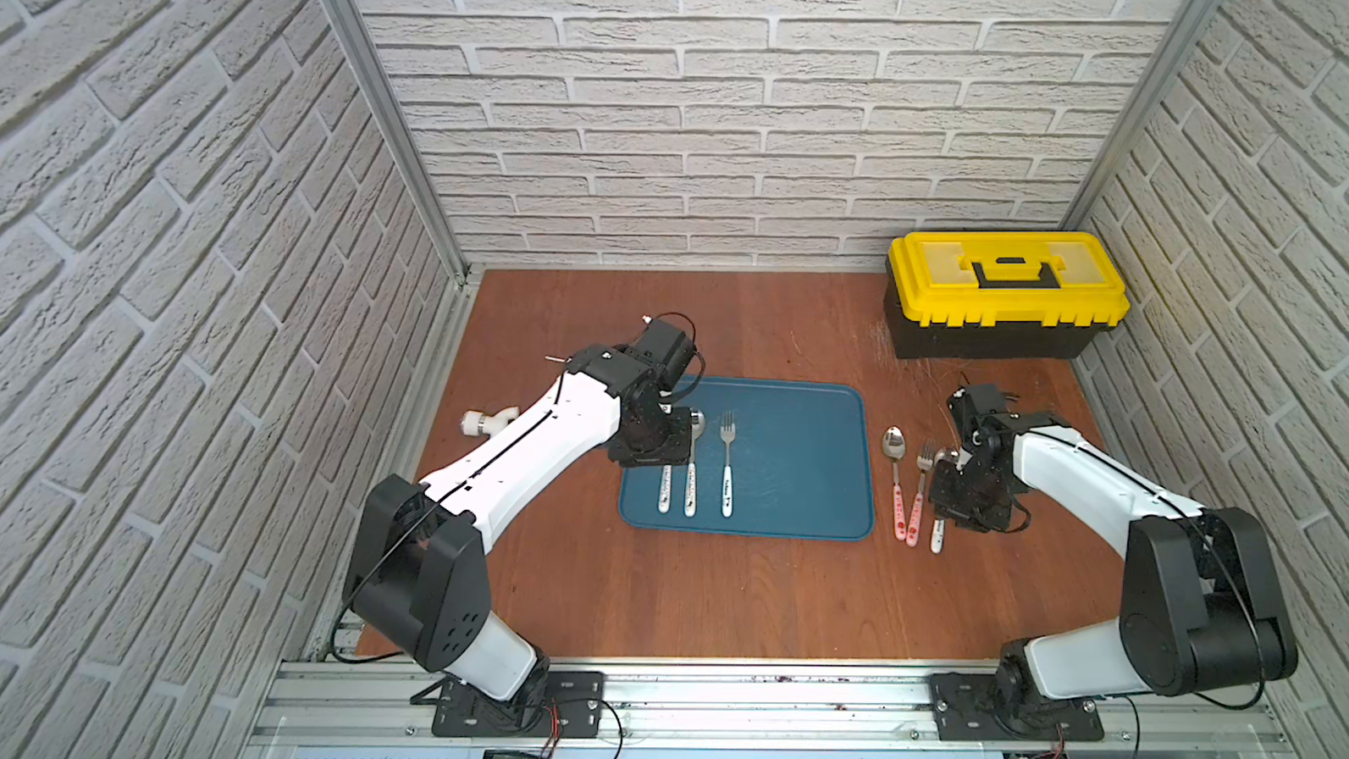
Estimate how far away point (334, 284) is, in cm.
87.0
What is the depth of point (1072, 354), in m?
1.109
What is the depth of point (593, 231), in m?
1.197
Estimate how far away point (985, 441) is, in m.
0.675
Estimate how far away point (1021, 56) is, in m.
0.928
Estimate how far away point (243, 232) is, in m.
0.696
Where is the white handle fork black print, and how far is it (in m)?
(727, 429), 0.997 m
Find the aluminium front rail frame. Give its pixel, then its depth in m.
(660, 733), 0.745 m
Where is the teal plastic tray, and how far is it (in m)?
(801, 450), 0.978 m
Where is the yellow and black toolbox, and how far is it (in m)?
(948, 296), 0.977 m
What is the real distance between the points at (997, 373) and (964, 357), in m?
0.061
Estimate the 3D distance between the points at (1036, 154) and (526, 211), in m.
0.926
